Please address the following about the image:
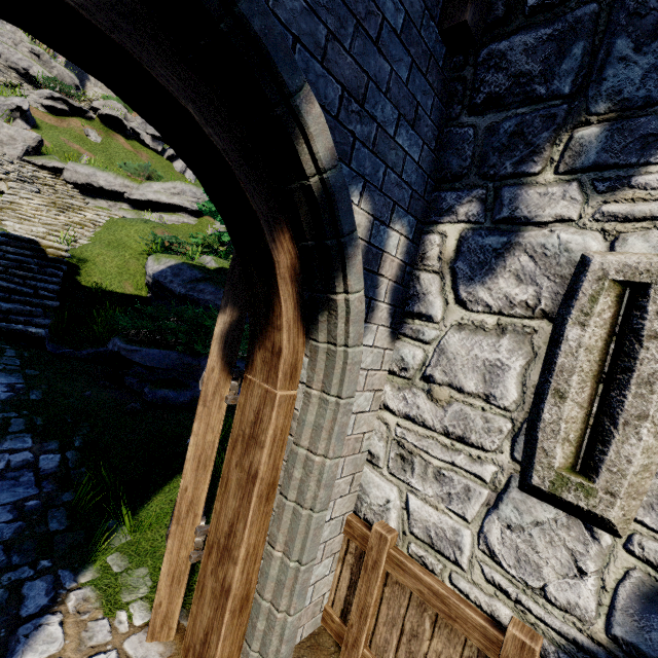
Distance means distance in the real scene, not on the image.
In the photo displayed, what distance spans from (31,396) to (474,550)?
644 cm

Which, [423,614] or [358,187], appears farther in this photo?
[423,614]

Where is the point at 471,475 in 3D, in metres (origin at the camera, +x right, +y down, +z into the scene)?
(1.01, 1.04, 2.33)

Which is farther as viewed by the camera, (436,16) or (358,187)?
(436,16)

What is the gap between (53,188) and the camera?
16.5 meters

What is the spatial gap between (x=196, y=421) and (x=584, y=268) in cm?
274

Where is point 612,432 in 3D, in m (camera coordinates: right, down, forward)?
(1.57, 0.57, 1.83)

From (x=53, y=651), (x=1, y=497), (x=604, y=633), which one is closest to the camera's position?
(x=604, y=633)

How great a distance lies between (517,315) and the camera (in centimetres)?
226

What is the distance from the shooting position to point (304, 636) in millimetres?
2795

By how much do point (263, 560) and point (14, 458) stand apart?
12.4ft

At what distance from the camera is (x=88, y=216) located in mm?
13898

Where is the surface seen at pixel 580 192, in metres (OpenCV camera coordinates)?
(1.61, -0.87, 2.10)

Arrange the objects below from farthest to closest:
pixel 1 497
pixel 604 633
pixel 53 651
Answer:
pixel 1 497 > pixel 53 651 > pixel 604 633

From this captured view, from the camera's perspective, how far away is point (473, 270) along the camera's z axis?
2496mm

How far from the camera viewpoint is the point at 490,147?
98.0 inches

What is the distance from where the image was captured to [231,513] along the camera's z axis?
2.26m

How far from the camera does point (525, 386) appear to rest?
7.13 feet

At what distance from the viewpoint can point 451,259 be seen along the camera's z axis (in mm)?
2621

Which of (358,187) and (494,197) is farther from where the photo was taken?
(494,197)

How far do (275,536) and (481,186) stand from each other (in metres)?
2.94

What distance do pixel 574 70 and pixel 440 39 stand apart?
956 millimetres

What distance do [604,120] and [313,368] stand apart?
238 cm
